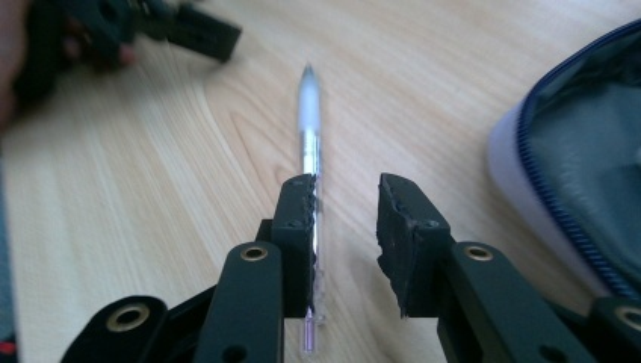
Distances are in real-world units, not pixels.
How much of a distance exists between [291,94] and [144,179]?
0.09 m

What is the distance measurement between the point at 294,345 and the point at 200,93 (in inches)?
6.28

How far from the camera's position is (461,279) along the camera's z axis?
0.06 meters

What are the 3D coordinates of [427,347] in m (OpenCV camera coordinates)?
(0.036, 0.056, 0.110)

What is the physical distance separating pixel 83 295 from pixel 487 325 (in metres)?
0.16

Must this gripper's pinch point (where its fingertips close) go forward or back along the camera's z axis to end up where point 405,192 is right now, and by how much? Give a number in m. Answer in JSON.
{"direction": "back", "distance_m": 0.023}

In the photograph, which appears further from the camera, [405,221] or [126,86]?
[126,86]

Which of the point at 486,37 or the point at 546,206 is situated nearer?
the point at 546,206

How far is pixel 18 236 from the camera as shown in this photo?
163 mm

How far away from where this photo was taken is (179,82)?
21.1cm

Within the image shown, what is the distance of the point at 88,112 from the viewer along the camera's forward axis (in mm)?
208

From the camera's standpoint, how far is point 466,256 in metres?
0.07

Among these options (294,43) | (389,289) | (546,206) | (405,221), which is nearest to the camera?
(405,221)

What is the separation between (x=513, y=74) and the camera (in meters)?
0.17

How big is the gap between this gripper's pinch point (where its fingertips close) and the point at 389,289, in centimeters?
3.9

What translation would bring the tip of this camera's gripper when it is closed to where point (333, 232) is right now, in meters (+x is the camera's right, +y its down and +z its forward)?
(-0.003, 0.015, 0.026)

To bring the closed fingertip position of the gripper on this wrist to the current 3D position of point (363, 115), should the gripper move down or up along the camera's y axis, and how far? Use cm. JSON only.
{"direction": "up", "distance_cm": 4.1}

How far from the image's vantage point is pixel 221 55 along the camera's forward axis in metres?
0.20

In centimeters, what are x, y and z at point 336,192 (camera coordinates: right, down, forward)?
(0.7, 0.5, 14.9)

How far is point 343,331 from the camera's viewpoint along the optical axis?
11.7 cm

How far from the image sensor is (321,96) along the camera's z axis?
7.26 inches

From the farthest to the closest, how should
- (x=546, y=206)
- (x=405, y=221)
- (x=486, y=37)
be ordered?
(x=486, y=37) → (x=546, y=206) → (x=405, y=221)

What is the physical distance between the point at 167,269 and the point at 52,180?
99 mm

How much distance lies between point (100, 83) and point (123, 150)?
74 mm

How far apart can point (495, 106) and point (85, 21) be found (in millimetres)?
205

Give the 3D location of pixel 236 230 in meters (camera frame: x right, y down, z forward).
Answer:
(-0.037, 0.022, 0.146)

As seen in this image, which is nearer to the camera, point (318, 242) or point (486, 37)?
point (318, 242)
